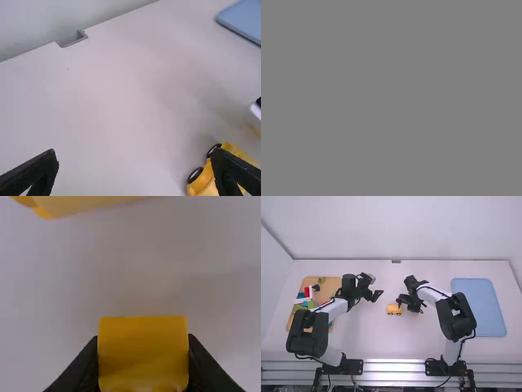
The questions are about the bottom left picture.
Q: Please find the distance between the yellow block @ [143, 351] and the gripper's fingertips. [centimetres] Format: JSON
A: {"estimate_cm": 1.6}
